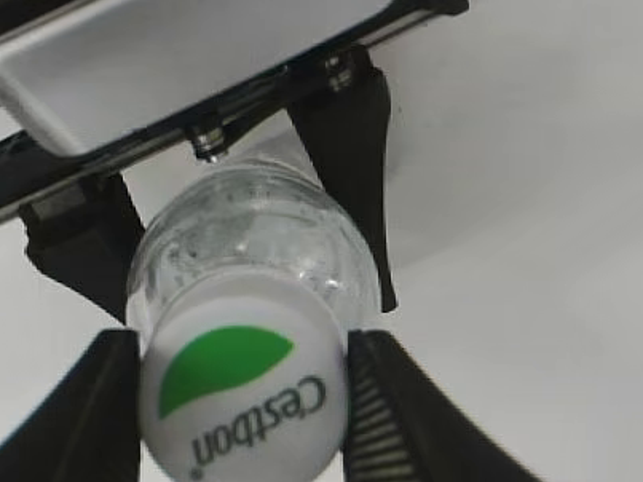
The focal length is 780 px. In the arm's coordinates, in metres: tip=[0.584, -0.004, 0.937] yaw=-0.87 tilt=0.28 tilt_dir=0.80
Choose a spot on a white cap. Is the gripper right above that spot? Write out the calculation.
White cap: at (241, 414)
Going straight down, the gripper lands at: (245, 389)
Error right in the image: about -0.001 m
Error up in the image: about 0.001 m
Image right, in the arm's axes = (cos(yaw), sin(yaw)) = (cos(-0.87), sin(-0.87)) = (0.645, -0.764)
Image up, in the arm's axes = (-sin(yaw), cos(yaw)) = (0.764, 0.645)
Move = error right * image right + error up * image up = -0.001 * (0.645, -0.764) + 0.001 * (0.764, 0.645) = (0.000, 0.001) m
New position = tip + move = (0.584, -0.004) + (0.000, 0.001) = (0.584, -0.003) m
Length of the move = sqrt(0.000^2 + 0.001^2) = 0.001 m
Lined up (within 0.02 m)? 0.001 < 0.02, so yes
